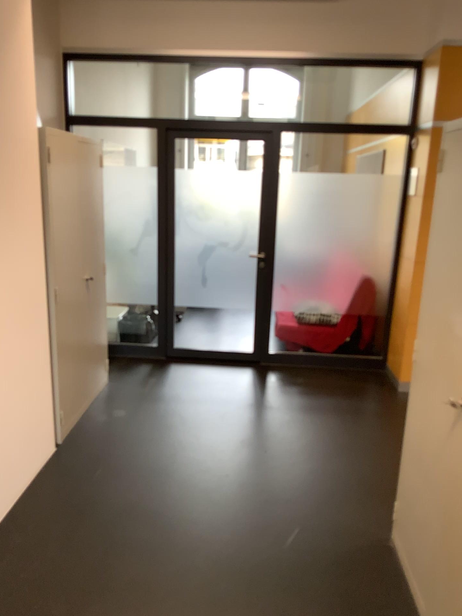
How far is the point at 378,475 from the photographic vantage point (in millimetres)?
2948

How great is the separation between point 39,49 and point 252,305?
267 centimetres

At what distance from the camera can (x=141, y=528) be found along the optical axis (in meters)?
2.45

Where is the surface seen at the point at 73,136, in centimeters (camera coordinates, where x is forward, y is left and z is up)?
(314, 98, 107)

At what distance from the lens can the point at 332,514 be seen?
2.60m

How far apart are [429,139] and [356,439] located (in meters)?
2.25

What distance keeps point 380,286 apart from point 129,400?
2.39 m

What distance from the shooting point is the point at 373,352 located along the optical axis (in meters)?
4.73

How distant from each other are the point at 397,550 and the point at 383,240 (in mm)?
2750

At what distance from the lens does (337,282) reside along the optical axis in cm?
454

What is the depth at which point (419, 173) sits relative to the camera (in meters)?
3.90

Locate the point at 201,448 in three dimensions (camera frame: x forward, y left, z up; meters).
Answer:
(3.18, 0.18, -0.88)

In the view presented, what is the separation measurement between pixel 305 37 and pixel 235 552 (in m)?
3.72

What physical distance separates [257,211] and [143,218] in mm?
1018

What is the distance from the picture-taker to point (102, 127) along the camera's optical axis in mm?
4280

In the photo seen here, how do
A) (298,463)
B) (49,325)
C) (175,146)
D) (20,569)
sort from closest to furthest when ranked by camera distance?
1. (20,569)
2. (49,325)
3. (298,463)
4. (175,146)

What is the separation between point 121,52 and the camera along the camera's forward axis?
4205mm

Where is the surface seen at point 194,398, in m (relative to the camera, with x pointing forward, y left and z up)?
(3.90, 0.28, -0.69)

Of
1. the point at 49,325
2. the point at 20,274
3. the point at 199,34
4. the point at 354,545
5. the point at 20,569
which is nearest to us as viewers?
the point at 20,569

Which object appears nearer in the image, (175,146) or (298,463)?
(298,463)

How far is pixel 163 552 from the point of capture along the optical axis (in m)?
2.30

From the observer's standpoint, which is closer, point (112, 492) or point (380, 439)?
point (112, 492)

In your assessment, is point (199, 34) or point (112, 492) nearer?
point (112, 492)
